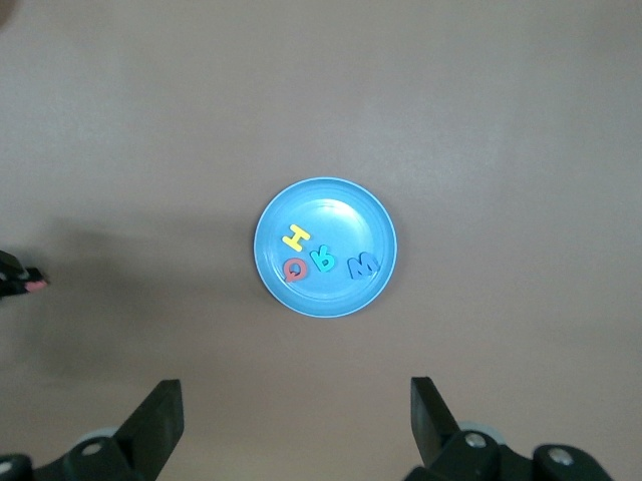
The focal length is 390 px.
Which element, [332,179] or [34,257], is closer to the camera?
[332,179]

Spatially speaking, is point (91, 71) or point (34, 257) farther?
point (34, 257)

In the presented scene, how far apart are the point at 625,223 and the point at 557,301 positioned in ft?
0.472

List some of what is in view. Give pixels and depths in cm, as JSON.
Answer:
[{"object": "blue plate", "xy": [332, 297], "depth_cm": 56.2}]

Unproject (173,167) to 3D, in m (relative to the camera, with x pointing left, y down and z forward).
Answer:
(0.214, -0.106, 0.551)

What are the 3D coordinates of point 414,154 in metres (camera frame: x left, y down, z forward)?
(-0.128, -0.122, 0.543)

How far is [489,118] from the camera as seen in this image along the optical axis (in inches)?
21.03

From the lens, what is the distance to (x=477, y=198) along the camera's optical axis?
54.9 centimetres

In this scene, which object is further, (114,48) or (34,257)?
(34,257)

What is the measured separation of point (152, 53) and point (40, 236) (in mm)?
314

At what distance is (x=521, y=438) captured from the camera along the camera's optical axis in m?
0.598

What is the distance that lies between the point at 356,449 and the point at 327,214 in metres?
0.371

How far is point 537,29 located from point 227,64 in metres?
0.423

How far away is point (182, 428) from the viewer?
14.7 centimetres

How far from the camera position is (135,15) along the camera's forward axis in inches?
20.67

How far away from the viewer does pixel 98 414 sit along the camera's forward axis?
60.6 centimetres

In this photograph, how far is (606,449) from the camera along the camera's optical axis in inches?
23.51

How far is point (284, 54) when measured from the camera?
52.8 centimetres
